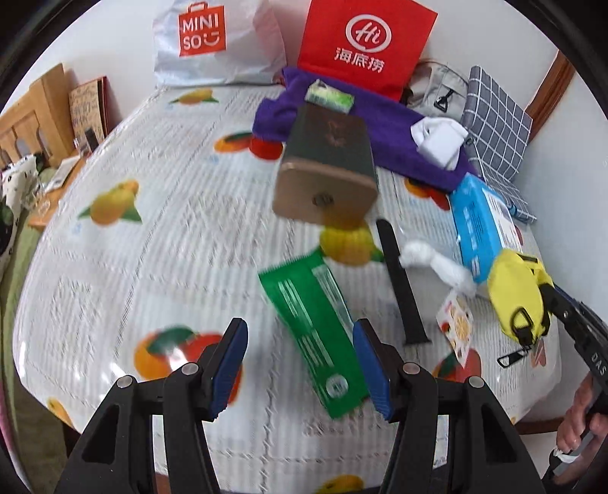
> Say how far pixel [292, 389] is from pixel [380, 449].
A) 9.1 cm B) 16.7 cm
A) 9.1 cm
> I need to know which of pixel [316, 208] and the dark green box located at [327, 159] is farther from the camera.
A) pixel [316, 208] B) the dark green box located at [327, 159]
A) pixel [316, 208]
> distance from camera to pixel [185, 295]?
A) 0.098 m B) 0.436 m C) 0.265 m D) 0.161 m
D) 0.161 m
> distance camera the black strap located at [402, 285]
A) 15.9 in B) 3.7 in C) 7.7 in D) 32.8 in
C) 7.7 in
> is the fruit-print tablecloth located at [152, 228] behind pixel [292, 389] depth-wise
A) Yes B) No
A) Yes
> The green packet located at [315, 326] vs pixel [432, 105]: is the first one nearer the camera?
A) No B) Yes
B) Yes
